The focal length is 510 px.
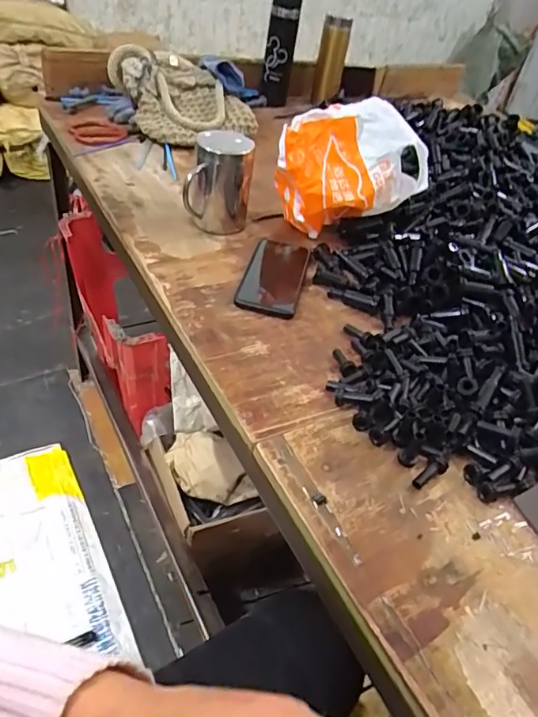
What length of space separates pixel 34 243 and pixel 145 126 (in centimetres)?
96.7

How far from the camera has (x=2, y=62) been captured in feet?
6.018

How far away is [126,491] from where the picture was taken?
1.214m

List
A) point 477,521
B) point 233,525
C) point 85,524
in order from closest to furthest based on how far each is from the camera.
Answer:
point 477,521 → point 233,525 → point 85,524

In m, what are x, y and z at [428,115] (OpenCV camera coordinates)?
(0.321, -0.489, 1.035)

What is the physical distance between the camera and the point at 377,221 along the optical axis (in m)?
0.760

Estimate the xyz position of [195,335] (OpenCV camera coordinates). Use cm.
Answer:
(-8.1, -2.6, 56.2)

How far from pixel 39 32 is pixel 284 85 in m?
1.198

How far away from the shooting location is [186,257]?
66.7cm

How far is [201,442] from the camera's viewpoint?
1.001m

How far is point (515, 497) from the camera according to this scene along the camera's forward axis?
0.461 meters

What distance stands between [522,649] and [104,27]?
2520 millimetres

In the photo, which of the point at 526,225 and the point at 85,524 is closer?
the point at 526,225

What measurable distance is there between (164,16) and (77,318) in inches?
64.26

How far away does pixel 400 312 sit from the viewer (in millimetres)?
646

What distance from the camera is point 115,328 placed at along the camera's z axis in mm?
907

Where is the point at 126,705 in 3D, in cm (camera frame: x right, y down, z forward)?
(-5.7, 13.9, 20.6)

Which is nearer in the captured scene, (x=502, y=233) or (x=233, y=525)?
(x=502, y=233)

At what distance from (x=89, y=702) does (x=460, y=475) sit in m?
0.362

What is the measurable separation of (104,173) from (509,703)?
812 mm

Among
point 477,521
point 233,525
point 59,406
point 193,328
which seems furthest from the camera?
point 59,406

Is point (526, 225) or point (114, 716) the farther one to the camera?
point (526, 225)

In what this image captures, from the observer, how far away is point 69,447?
128.8cm
